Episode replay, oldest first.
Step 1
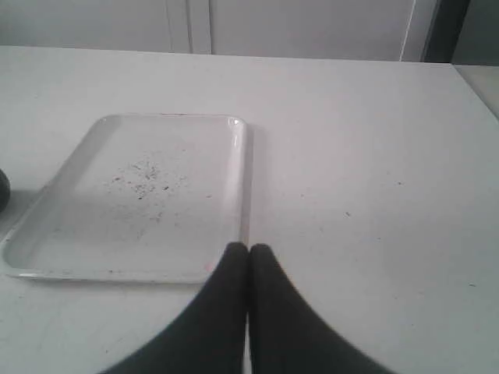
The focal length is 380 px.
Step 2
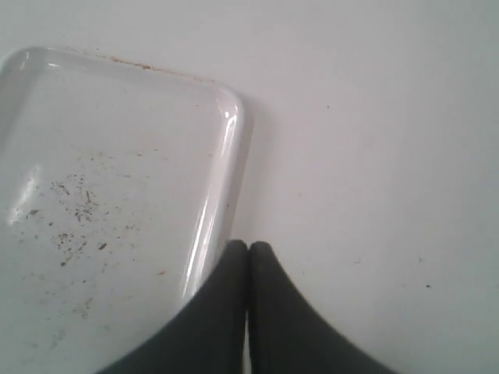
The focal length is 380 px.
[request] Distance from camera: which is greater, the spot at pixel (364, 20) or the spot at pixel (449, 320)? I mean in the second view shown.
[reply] spot at pixel (364, 20)
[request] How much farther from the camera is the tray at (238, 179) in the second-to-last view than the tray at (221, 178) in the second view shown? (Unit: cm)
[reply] 11.2
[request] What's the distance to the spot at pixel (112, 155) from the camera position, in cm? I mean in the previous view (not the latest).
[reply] 44.3
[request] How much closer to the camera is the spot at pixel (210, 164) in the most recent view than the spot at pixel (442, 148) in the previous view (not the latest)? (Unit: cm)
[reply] 16.3
